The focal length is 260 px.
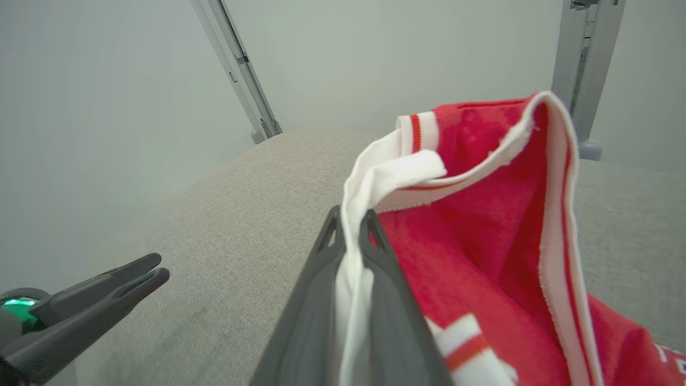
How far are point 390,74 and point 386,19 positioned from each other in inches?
4.86

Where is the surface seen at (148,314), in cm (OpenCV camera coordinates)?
(-20.1, 13.0, 27.0)

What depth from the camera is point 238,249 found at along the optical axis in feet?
1.000

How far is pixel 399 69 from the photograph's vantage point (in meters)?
0.645

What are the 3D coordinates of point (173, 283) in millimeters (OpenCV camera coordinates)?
(-187, 105, 292)

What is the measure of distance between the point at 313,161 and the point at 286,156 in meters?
0.076

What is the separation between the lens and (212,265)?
0.970ft

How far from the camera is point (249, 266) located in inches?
10.96

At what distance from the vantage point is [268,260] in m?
0.277

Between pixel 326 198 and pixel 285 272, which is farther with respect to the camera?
pixel 326 198

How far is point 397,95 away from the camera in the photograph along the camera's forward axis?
687mm

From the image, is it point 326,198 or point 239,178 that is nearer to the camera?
point 326,198

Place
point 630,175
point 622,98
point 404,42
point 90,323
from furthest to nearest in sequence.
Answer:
1. point 404,42
2. point 622,98
3. point 630,175
4. point 90,323

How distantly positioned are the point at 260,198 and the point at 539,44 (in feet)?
1.755

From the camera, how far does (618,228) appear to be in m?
0.202

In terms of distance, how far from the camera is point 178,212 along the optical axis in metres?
0.422

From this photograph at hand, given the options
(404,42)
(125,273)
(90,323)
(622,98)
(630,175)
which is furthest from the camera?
(404,42)

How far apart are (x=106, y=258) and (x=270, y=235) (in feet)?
0.920

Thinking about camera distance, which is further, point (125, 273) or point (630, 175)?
point (630, 175)

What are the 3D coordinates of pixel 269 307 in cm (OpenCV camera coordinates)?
(-6.2, 10.3, 23.1)

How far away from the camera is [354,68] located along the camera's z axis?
0.729 meters

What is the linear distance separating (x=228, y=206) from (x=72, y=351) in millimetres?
261

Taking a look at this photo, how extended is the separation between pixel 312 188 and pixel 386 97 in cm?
45.8
